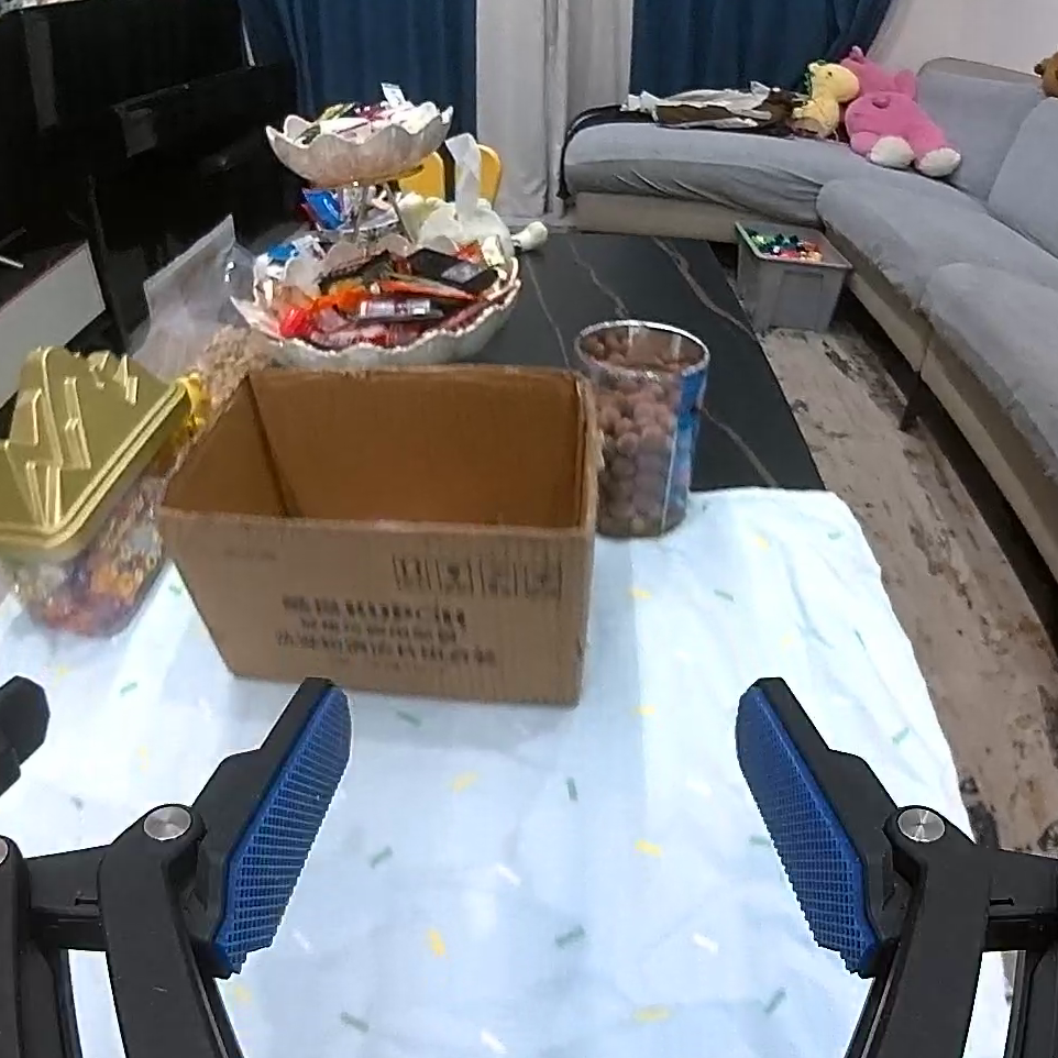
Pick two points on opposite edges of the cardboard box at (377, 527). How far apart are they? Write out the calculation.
Physical size: about 19.7 cm
Edge pixels: (368, 687), (386, 371)
Size in pixels = sqrt((386 - 368)^2 + (687 - 371)^2) = 317 px
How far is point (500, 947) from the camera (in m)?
0.285
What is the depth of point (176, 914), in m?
0.063
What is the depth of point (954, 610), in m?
0.950
